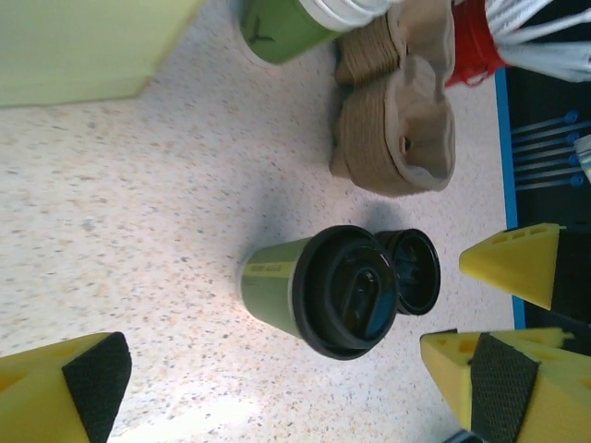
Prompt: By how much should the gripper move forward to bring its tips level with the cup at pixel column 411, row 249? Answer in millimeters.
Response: Roughly 270 mm ahead of the tips.

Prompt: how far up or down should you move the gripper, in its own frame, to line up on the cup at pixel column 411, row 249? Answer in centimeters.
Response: The gripper should go 13.3 cm down.

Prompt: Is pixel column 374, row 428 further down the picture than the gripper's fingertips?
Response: Yes.

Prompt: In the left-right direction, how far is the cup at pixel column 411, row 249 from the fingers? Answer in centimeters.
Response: Roughly 12.0 cm right.

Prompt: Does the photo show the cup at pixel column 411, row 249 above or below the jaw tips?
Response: The cup at pixel column 411, row 249 appears above the jaw tips in the photo.

